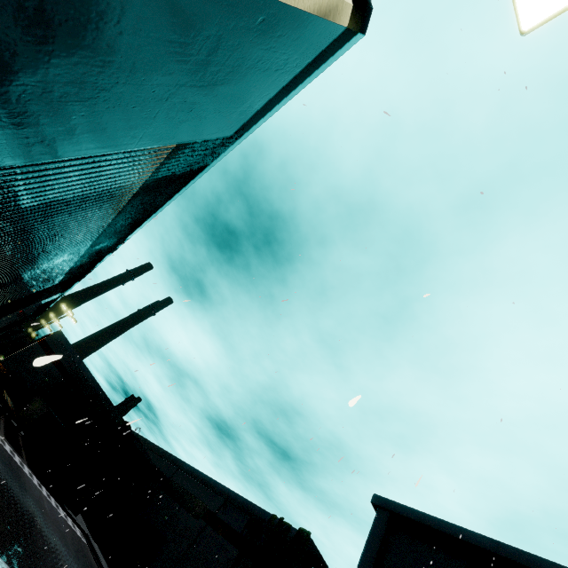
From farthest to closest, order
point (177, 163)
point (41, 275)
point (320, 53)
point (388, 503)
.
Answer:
point (388, 503) → point (41, 275) → point (177, 163) → point (320, 53)

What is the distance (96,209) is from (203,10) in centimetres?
257

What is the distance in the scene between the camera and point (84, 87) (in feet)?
2.85

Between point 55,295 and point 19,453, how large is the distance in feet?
120

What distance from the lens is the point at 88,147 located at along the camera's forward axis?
1.20 meters

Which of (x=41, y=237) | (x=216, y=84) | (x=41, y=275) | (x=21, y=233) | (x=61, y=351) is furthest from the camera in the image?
(x=61, y=351)

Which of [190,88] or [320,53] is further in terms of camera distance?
[320,53]

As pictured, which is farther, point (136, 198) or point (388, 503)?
point (388, 503)

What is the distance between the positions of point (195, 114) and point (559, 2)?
5.51m

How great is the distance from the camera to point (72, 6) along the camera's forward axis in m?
0.62

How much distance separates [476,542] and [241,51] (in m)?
26.6

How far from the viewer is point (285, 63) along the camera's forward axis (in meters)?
1.29

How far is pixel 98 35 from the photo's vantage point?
2.37 feet

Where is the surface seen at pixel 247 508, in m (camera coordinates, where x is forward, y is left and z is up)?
(27.22, 3.53, -21.48)

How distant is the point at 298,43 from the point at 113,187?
200 cm

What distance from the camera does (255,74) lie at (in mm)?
1265

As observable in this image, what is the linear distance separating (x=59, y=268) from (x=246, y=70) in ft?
17.6

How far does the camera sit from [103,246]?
4.02m

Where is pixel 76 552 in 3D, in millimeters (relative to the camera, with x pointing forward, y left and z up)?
(22438, 16372, -21210)

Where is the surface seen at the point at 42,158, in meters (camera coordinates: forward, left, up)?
(1.12, 0.96, 0.50)

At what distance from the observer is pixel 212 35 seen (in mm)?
906

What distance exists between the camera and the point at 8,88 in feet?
2.45

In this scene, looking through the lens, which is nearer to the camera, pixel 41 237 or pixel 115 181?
pixel 115 181
